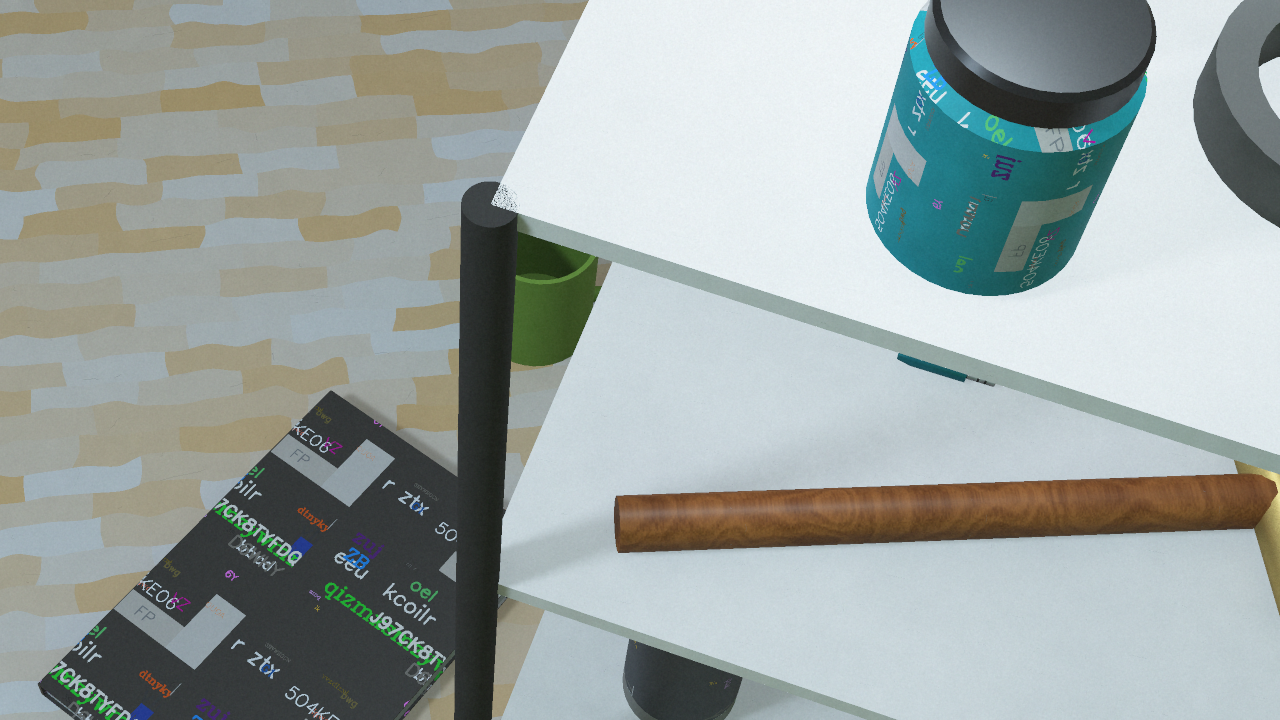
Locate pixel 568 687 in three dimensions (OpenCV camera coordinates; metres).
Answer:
(-0.040, 0.185, 1.095)

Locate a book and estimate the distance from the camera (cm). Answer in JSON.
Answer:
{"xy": [289, 592], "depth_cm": 110.7}

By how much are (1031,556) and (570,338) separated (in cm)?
42.0

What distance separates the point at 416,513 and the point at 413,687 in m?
0.110

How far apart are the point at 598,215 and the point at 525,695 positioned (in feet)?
1.729

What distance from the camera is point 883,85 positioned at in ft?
2.174

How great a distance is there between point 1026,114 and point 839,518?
0.330 metres

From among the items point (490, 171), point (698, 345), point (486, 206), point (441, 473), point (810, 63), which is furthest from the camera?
point (490, 171)

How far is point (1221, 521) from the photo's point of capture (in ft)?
2.840

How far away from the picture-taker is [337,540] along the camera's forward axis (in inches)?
44.41

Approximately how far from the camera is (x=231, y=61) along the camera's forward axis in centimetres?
134.0

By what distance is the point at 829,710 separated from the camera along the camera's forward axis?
43.36 inches

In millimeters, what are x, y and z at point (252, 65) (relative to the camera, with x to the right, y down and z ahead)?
(-268, -203, 1340)

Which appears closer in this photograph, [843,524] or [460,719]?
[843,524]

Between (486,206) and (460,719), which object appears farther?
(460,719)

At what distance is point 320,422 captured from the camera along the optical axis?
1.171 meters

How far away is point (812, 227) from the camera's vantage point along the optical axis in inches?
24.65

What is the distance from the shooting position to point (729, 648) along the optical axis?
2.721 ft
